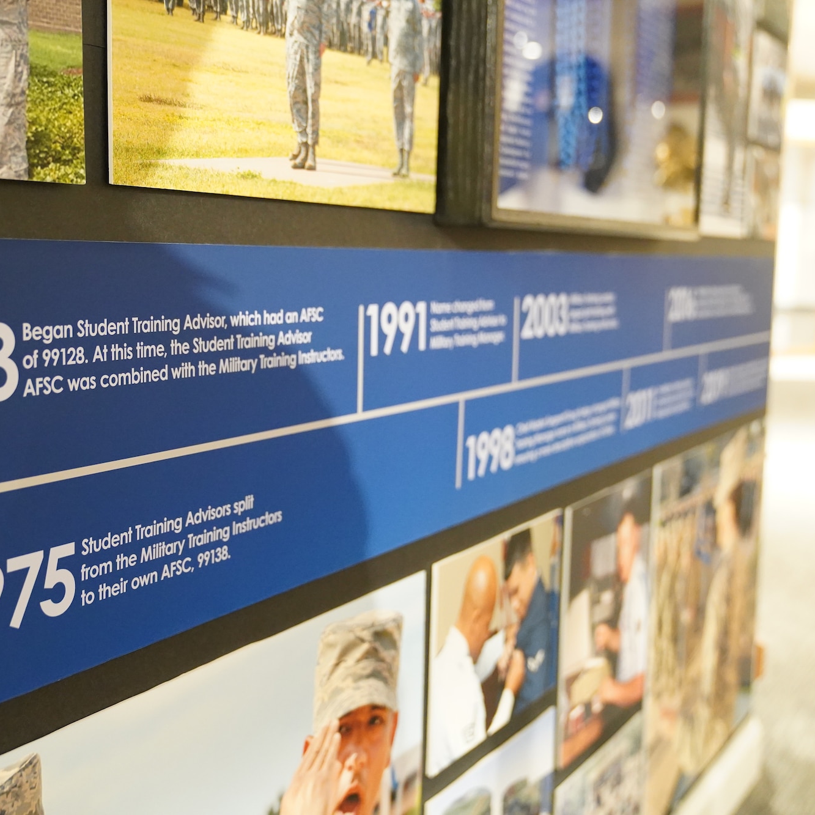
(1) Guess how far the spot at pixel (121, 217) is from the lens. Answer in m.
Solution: 0.962
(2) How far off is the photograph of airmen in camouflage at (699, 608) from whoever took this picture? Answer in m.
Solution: 1.895
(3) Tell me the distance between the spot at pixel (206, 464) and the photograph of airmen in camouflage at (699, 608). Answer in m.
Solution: 1.079
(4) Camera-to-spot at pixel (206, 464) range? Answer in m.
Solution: 1.028
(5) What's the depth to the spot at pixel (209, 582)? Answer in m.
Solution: 1.040
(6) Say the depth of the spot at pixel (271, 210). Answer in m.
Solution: 1.064
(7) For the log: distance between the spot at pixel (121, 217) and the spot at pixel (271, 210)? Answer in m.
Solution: 0.145
